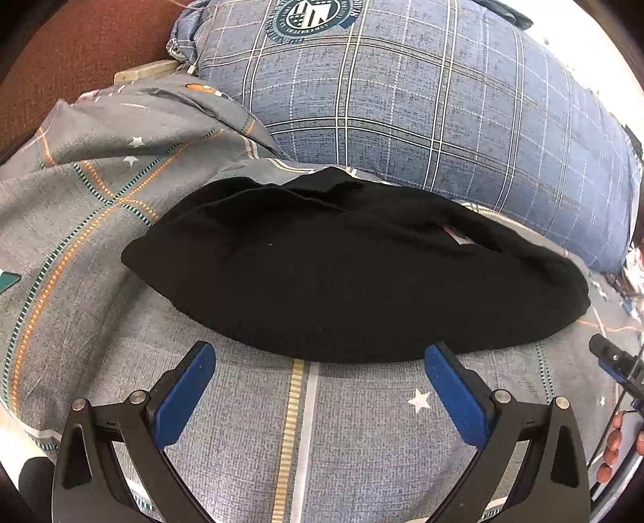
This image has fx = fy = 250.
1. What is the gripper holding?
The gripper isn't holding anything; its jaws are open and empty.
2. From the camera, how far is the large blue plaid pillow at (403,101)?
30.5cm.
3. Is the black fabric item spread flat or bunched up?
It is loosely bunched up, with folds along its upper edge.
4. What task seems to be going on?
Picking up or tidying a black garment
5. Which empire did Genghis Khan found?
The Mongol Empire
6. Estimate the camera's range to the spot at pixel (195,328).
15.9cm.
